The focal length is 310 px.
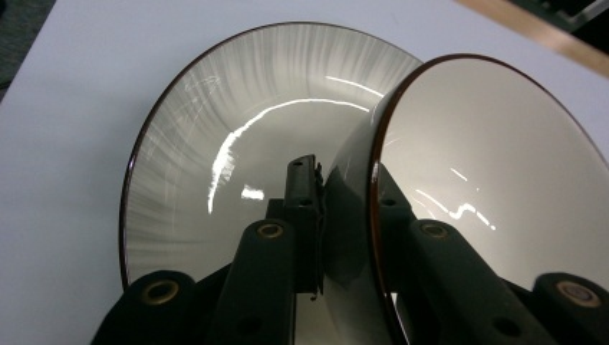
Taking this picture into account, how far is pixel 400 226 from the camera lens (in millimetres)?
78

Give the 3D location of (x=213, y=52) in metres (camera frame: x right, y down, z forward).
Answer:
(-0.034, -0.045, 0.116)

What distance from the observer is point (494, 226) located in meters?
0.17

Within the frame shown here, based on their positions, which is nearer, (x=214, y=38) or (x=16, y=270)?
(x=16, y=270)

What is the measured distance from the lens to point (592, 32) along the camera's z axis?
3.741 feet

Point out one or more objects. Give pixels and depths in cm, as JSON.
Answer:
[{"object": "small bowl", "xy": [496, 178], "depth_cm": 16.6}, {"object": "bigger striped plate", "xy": [216, 144], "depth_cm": 12.5}]

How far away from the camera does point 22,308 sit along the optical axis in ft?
0.30

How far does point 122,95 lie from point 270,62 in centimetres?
6.3

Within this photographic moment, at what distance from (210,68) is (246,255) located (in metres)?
0.08

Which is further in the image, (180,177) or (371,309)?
(180,177)

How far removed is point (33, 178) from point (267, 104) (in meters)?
0.09

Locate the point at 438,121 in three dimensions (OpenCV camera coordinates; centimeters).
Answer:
(6.4, -2.5, 14.8)

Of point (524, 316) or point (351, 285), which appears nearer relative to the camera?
point (524, 316)

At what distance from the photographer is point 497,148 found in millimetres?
161

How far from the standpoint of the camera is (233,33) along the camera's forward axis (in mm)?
164

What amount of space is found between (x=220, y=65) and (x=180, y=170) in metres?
0.04

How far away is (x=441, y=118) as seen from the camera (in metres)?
0.15

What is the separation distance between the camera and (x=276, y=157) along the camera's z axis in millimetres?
140
